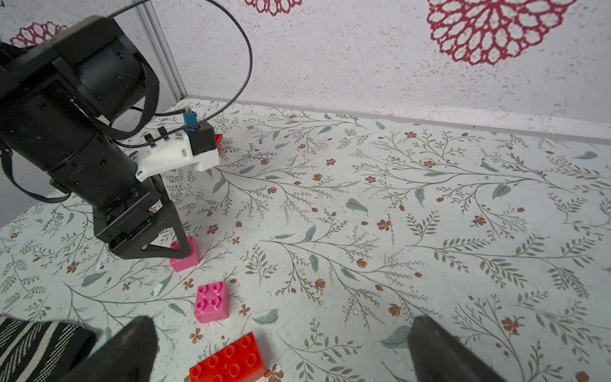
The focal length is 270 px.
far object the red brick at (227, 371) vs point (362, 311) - point (362, 311)
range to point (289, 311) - 291 millimetres
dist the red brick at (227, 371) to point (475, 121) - 523 millimetres
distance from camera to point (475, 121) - 499 millimetres
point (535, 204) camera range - 348 millimetres
